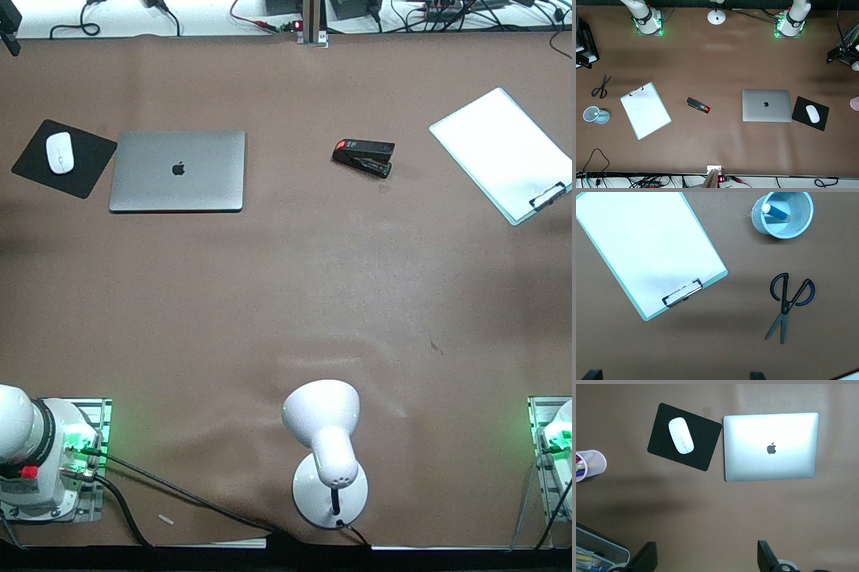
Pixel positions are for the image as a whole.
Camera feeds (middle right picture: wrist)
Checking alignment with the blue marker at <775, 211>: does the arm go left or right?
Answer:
Right, I think.
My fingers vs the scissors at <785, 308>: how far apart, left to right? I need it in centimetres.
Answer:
Something like 21.4 centimetres to the right.
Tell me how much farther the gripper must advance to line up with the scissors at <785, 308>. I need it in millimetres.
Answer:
Still 385 millimetres.
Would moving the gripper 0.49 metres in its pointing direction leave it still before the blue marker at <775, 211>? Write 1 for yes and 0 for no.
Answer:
0
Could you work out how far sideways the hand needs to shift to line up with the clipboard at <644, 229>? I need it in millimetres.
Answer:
93 millimetres to the left or so.
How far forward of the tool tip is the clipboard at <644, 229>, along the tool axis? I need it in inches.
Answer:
About 15.4 inches along the axis.
